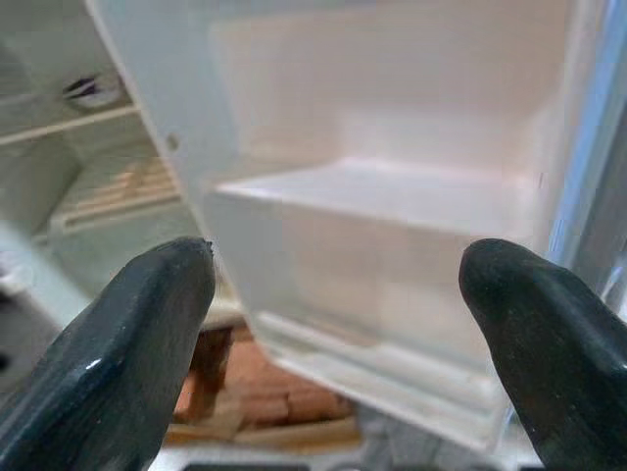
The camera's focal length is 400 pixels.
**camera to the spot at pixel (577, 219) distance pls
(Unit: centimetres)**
27.3 cm.

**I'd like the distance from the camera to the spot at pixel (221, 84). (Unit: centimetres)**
37.2 cm.

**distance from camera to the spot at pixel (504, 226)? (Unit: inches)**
11.4 in.

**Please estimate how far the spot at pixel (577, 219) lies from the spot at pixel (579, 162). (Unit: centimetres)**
6.3 cm.

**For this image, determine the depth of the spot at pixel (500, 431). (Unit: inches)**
17.5 in.

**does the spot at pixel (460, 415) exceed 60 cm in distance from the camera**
No.

